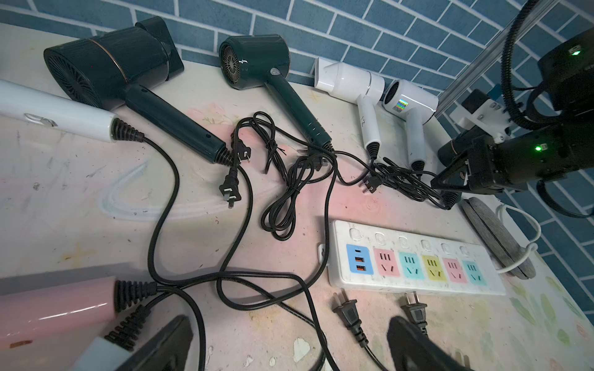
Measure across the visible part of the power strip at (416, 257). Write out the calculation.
True size ≈ 8.1 cm
Edge pixels: (414, 291), (419, 234)
Size in pixels = √((419 - 414)² + (291 - 234)²) = 57 px
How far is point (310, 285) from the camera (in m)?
0.247
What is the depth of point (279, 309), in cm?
22.5
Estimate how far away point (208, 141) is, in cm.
26.0
